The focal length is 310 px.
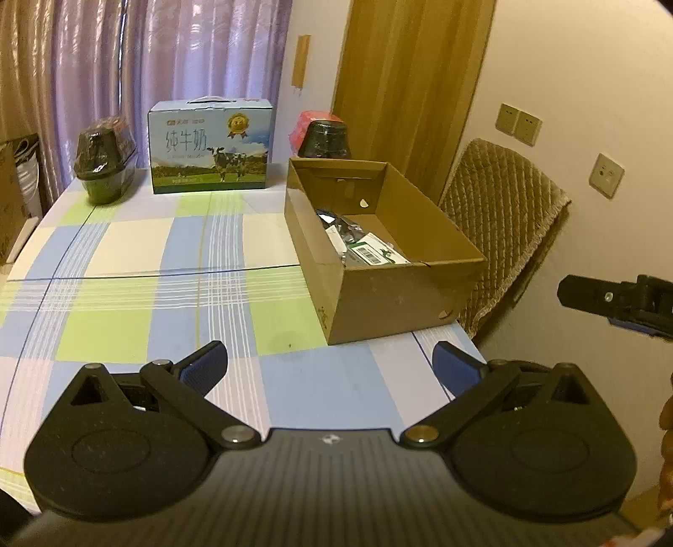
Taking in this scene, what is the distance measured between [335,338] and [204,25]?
5.013 feet

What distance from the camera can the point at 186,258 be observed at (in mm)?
494

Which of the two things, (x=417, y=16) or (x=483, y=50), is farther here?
(x=483, y=50)

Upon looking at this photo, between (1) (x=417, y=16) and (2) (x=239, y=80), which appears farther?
(2) (x=239, y=80)

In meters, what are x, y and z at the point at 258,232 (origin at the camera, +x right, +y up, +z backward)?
(-0.136, 0.067, -0.584)

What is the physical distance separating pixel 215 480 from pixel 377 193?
2.177 ft

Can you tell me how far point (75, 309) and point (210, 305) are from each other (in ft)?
0.734

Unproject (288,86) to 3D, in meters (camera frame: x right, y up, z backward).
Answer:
(-0.183, 0.791, -1.207)

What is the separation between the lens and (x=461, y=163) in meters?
0.936

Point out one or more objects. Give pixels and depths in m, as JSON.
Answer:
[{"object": "milk carton", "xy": [210, 147], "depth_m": 0.612}]

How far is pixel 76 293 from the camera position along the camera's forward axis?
37.7 cm

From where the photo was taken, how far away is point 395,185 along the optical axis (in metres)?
0.605

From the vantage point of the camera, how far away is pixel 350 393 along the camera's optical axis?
35.1 centimetres

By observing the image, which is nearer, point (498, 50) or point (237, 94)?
point (498, 50)

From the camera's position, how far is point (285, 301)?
45.9 cm

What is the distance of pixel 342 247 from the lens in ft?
1.553

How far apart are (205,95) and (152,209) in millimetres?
1035

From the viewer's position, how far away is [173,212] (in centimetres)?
59.2
